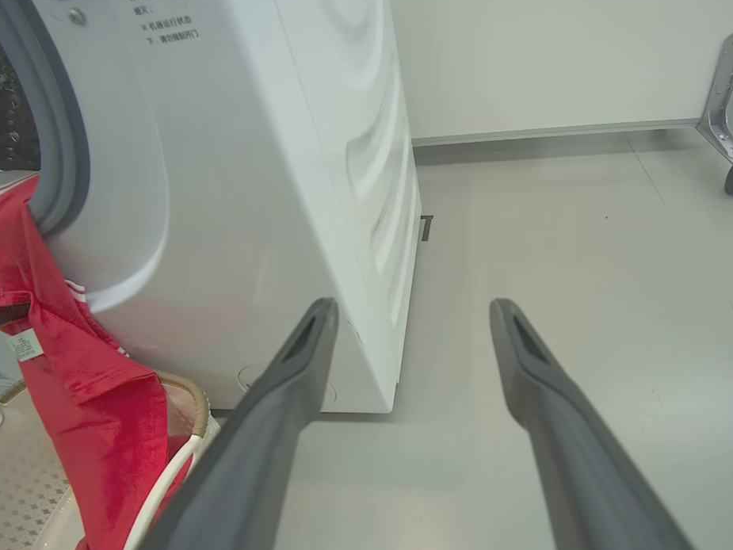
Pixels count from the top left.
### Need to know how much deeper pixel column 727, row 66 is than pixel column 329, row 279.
approx. 326 millimetres

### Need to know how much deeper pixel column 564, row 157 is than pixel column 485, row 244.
approx. 150 millimetres

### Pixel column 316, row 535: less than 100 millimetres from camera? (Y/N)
N

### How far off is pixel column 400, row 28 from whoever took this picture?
approx. 696 millimetres

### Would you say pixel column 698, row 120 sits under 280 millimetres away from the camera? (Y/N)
N

